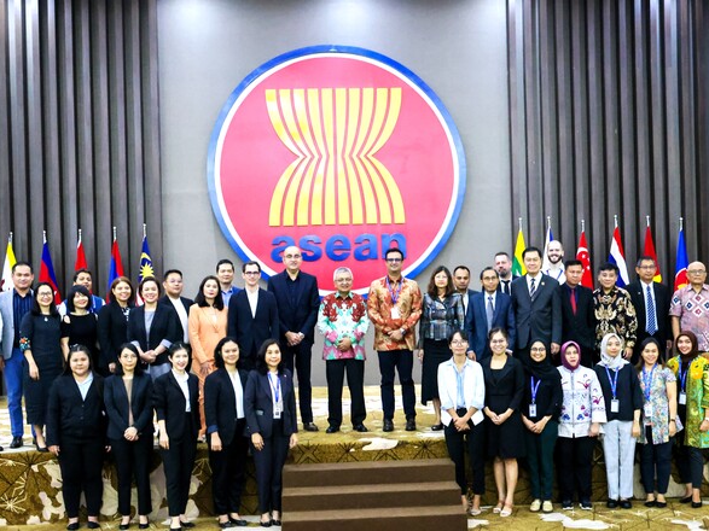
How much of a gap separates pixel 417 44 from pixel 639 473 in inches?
183

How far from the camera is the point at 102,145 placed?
8.12m

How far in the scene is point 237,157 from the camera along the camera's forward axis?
26.7 feet

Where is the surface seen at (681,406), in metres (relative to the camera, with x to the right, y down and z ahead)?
(2.09, 0.90, 5.41)

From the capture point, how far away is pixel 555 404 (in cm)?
524

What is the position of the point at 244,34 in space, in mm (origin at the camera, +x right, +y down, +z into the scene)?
(-1071, -2253, 8238)

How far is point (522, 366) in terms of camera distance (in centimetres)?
526

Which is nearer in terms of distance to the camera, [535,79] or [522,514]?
[522,514]

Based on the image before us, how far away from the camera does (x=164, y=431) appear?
498 cm

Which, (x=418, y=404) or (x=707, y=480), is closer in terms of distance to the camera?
(x=707, y=480)

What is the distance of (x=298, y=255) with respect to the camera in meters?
5.72

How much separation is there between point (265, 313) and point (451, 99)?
372cm

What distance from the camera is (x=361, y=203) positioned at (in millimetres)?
8125

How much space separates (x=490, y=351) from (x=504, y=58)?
3833 millimetres

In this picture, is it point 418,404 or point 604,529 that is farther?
point 418,404

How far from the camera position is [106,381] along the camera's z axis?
16.4 feet

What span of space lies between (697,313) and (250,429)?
10.2 feet

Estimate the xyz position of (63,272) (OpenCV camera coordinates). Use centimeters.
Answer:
(-278, 6, 806)

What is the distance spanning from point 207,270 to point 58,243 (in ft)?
4.67

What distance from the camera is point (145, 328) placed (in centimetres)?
528

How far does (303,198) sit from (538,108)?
2.44 metres
